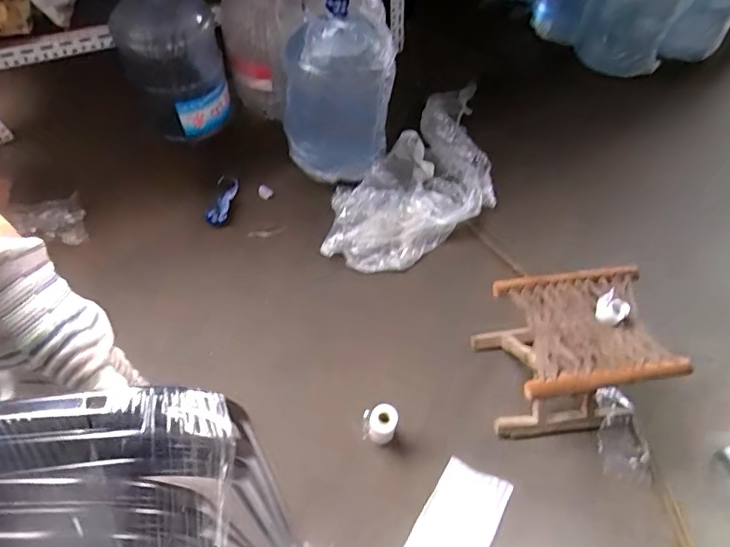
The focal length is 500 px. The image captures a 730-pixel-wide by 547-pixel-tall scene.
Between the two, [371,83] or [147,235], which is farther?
[147,235]

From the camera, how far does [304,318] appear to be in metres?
1.312

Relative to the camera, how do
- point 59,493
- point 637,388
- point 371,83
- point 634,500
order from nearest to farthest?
point 59,493 < point 634,500 < point 637,388 < point 371,83

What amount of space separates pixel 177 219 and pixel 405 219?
0.662 meters

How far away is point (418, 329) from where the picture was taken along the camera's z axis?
4.071 feet

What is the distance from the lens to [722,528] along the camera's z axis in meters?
0.982

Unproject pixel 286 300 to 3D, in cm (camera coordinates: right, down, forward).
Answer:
(-21.0, 7.1, 134.1)

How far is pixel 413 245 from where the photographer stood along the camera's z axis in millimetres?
1351

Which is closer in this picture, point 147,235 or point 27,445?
point 27,445

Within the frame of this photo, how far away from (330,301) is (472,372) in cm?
40.3

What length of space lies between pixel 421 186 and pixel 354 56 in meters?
0.390

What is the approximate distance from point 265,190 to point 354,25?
514mm

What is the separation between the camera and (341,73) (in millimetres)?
1149

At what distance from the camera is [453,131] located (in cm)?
146.9

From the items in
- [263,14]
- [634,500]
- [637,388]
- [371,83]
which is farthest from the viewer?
[263,14]

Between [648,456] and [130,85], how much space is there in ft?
5.287

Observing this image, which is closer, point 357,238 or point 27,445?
point 27,445

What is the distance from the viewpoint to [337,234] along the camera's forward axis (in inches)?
50.70

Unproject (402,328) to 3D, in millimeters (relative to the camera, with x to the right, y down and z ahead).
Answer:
(94, 137, 1250)

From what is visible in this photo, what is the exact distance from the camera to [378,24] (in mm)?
1253

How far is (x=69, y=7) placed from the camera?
1.360 meters

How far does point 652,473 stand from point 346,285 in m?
0.796

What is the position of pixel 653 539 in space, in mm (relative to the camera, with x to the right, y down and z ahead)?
(531, 491, 927)
